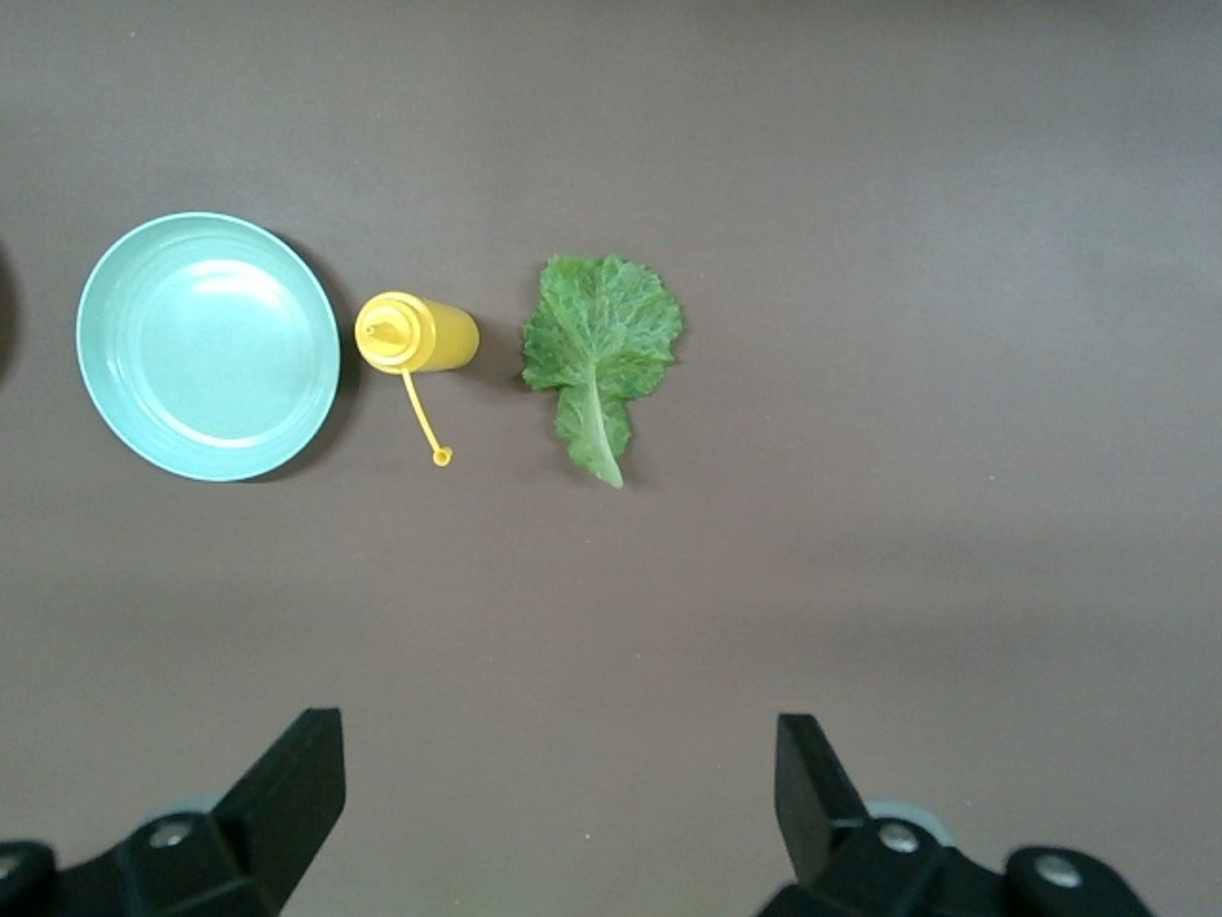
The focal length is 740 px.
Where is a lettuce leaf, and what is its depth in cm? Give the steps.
Position in the image: (600, 354)
Edges: (557, 437), (630, 262)
Span in the image = sqrt((630 - 557)**2 + (437 - 262)**2) = 190 px
True span ~ 14.1 cm
Depth = focal length * true span / span in the image = 740 * 14.1 / 190 = 54.9 cm
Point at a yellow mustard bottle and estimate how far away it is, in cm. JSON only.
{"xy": [415, 331], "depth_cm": 42.2}
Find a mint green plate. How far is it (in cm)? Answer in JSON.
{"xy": [207, 342], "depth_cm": 56.8}
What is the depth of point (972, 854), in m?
0.628
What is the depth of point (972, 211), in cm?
54.6
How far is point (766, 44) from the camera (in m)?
0.531
